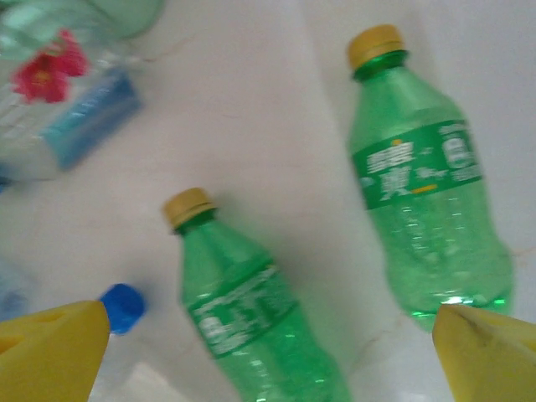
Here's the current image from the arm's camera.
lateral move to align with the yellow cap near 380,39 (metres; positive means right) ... 0.058
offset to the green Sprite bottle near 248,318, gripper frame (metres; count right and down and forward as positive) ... -0.011, 0.060, 0.057
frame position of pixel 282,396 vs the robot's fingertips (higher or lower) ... lower
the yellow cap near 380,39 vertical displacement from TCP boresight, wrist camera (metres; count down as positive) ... -0.071
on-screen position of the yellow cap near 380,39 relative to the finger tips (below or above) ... above
